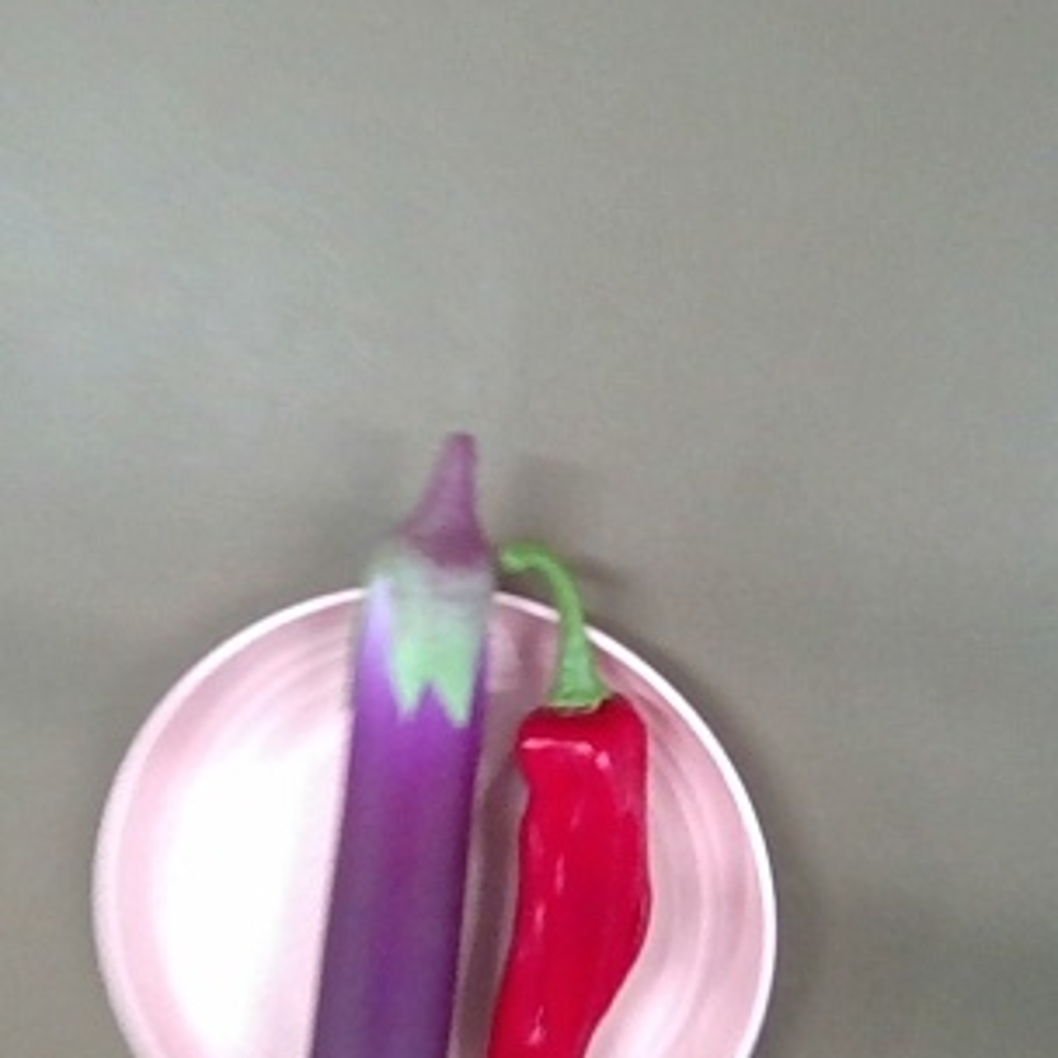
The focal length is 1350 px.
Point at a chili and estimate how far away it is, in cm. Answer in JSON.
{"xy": [572, 906], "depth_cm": 36.8}
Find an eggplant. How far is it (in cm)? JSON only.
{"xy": [408, 941], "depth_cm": 36.1}
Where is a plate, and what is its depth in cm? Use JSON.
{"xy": [220, 906], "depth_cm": 42.0}
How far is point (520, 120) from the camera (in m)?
0.374
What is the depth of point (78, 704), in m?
0.428
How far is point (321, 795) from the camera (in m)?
0.409
